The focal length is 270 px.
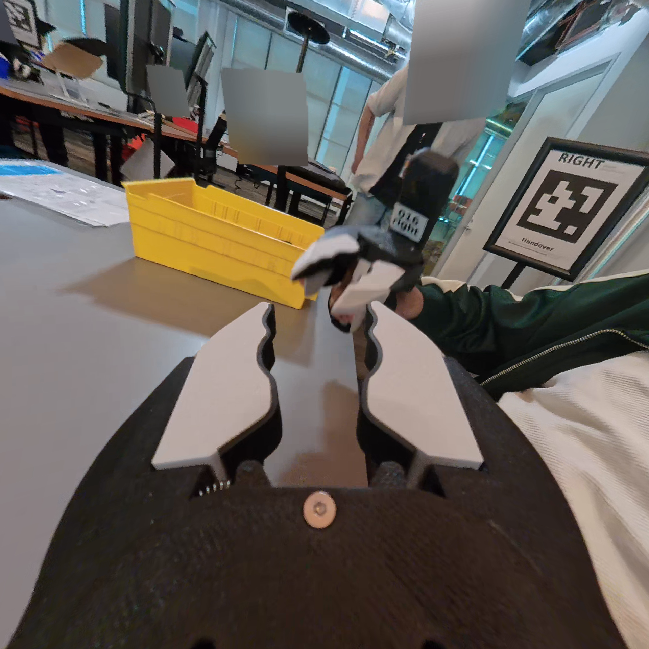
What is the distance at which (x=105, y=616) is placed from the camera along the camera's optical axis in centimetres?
3.9

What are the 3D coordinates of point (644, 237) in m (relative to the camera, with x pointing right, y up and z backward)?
(2.435, 0.662, -2.072)

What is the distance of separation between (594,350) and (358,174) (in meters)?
1.653

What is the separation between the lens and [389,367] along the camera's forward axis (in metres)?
0.088

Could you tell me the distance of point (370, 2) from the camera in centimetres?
375.8

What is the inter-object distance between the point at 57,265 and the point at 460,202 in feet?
17.389

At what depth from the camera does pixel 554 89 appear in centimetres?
280.7

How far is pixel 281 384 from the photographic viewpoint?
0.299 m

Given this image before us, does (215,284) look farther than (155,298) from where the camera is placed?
Yes

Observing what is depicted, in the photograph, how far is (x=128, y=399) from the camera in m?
0.224

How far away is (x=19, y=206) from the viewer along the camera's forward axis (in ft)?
1.399

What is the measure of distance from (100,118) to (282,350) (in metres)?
2.925

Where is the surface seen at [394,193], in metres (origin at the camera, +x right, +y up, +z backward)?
(0.384, 0.712, -1.485)

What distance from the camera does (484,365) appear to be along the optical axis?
1.454ft

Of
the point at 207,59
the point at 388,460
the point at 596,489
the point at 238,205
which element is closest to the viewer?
the point at 388,460

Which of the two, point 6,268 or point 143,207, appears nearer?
point 6,268

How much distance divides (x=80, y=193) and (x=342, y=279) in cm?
60.8

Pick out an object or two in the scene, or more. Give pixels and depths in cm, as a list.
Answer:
- yellow bin (210, 245): 39.9 cm
- grey table (88, 316): 28.5 cm
- dark green sleeve (509, 316): 42.0 cm
- framed marker sign (569, 207): 72.7 cm
